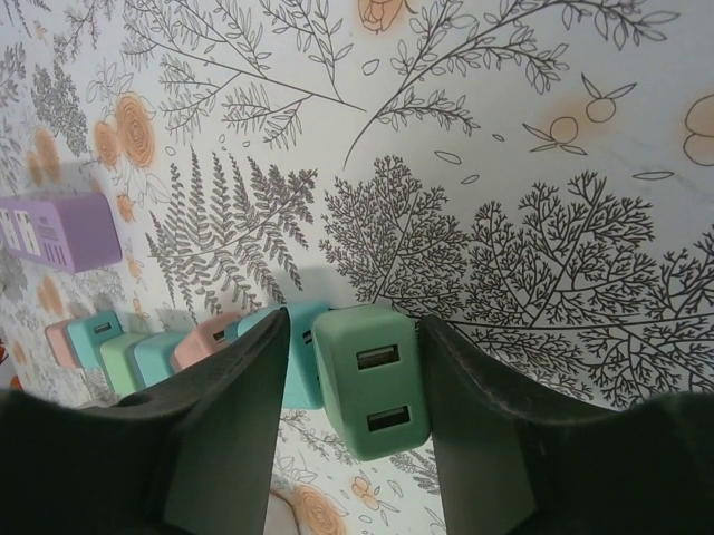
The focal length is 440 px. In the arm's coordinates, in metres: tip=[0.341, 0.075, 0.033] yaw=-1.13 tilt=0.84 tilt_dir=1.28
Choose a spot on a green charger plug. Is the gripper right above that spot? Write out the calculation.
Green charger plug: pixel (368, 395)
Spot straight below the gripper: (354, 322)
Offset right in the picture ≈ 0.019 m
Offset up in the picture ≈ -0.011 m
Picture right, in the arm's axes = (cos(yaw), sin(yaw)) = (cos(-1.13), sin(-1.13)) = (0.427, -0.904)
Picture up, in the arm's axes = (-sin(yaw), cos(yaw)) = (0.904, 0.427)
Move = offset right × picture right + offset up × picture up = 0.019 × (0.427, -0.904) + (-0.011) × (0.904, 0.427) = (-0.002, -0.022) m
Goal = tip + move = (0.341, 0.075) + (-0.002, -0.022) = (0.339, 0.053) m
Length of the move = √((-0.002)² + (-0.022)²) = 0.022 m
Lined up (within 0.02 m)? 0.022 ≥ 0.02, so no
